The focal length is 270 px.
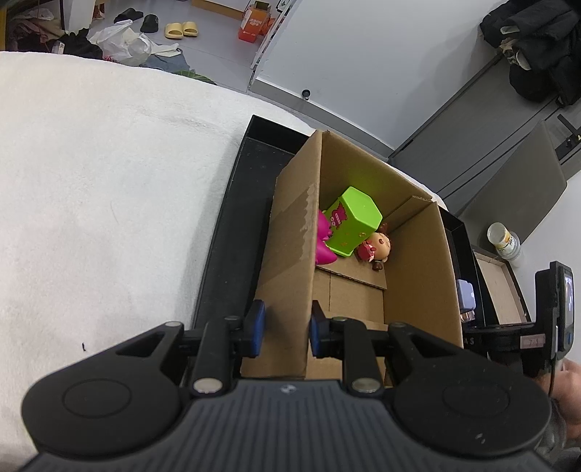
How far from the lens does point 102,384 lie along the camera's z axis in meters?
0.05

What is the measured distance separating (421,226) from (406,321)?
10.5 centimetres

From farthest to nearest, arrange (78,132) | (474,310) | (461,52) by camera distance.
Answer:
(461,52)
(474,310)
(78,132)

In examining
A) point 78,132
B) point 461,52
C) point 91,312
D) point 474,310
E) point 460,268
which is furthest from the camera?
point 461,52

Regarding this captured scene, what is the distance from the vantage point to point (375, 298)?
11.34 inches

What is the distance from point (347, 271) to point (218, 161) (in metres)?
0.19

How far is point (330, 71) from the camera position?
1.13 meters

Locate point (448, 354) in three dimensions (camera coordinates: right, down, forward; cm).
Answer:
(4.9, 3.4, 6.6)

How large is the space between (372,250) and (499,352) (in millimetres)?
174

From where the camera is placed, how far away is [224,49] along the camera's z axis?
133.5cm

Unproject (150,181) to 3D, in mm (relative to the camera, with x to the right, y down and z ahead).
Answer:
(-134, -61, 237)

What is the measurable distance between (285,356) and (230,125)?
11.51 inches

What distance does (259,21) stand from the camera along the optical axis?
1384 millimetres

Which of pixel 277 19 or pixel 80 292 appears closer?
pixel 80 292

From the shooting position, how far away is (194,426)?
4.5 cm

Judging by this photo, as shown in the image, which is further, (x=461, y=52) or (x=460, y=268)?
(x=461, y=52)

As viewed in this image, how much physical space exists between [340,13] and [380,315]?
1253 mm

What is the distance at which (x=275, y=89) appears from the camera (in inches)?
47.93

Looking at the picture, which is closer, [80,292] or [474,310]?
[80,292]

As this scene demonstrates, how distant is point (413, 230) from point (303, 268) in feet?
0.63

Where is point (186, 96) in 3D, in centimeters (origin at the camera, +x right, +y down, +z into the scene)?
(-13.7, -19.9, 31.0)

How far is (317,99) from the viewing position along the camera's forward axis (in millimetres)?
1276

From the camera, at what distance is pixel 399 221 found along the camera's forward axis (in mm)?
302
